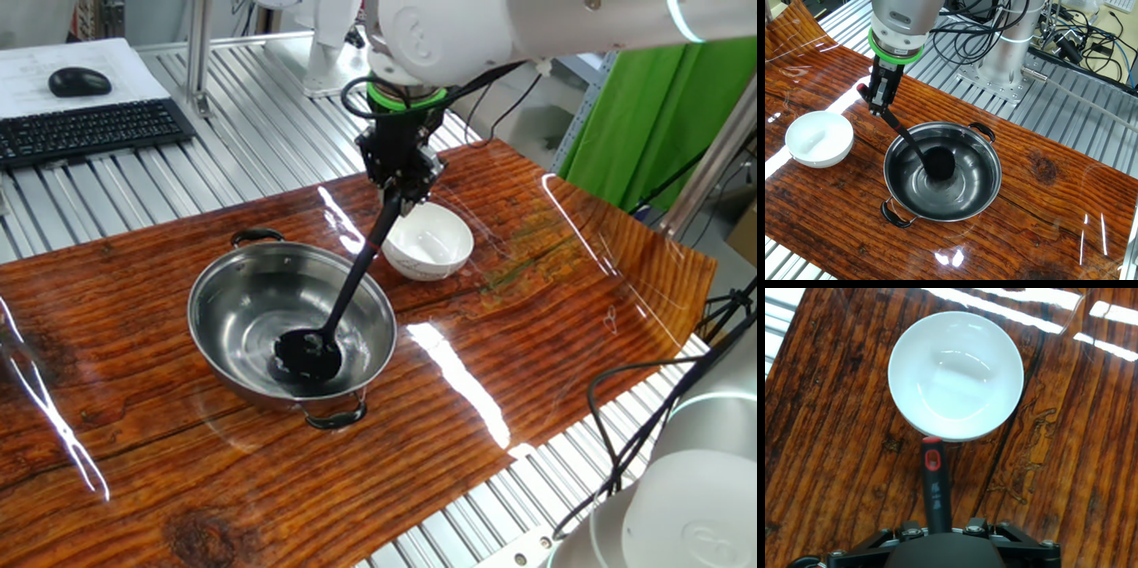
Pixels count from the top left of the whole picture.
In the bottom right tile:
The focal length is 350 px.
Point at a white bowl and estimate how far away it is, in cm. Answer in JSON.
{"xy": [955, 374], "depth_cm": 46.4}
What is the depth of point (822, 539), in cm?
42.3
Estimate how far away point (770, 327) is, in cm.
47.9
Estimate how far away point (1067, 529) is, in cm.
43.9
